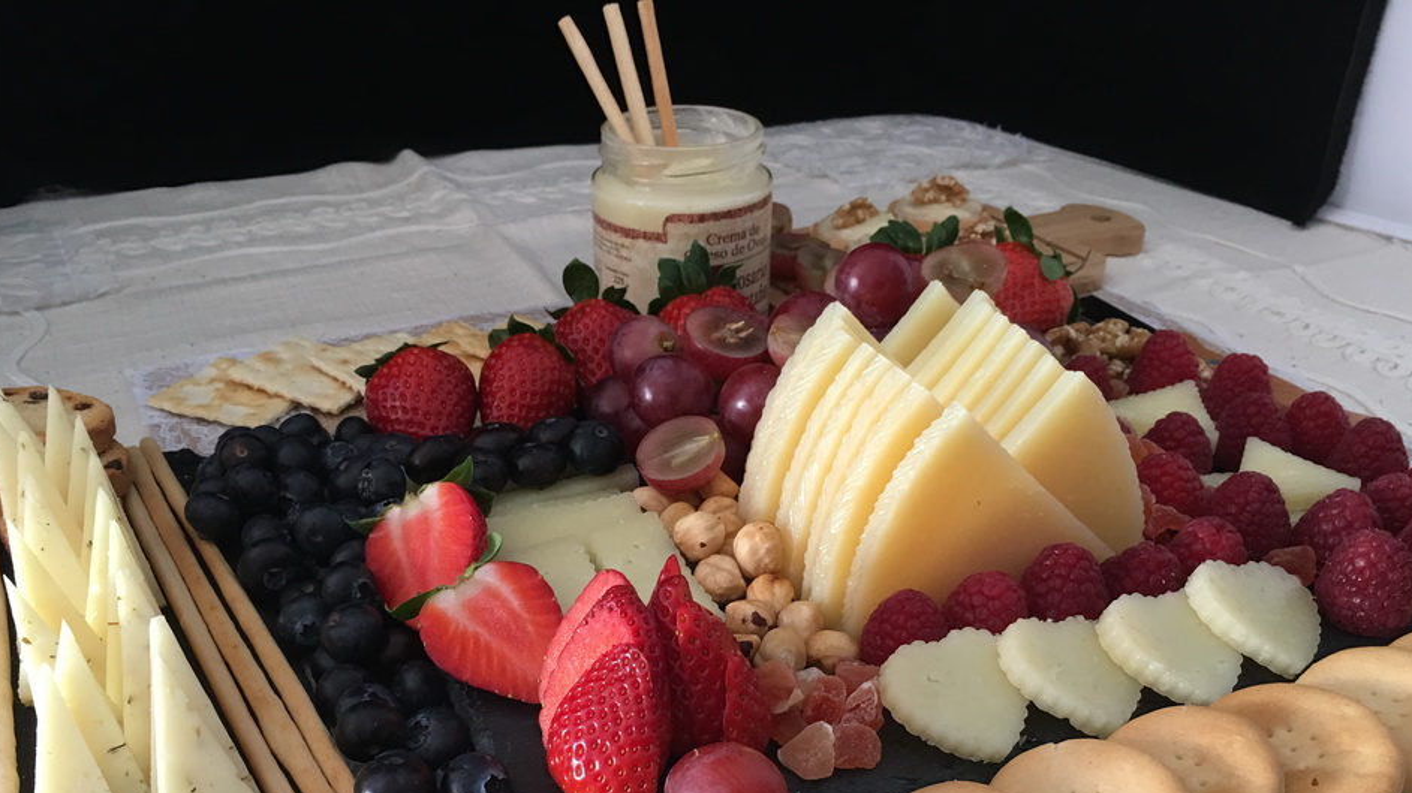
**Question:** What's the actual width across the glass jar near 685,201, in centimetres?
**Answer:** 6.7

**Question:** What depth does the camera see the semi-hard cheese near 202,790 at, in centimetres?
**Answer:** 37.9

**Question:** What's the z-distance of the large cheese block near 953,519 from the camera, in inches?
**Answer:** 17.5

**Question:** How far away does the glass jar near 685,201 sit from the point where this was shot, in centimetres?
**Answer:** 58.8

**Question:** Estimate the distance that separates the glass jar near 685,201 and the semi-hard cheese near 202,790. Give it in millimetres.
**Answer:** 295

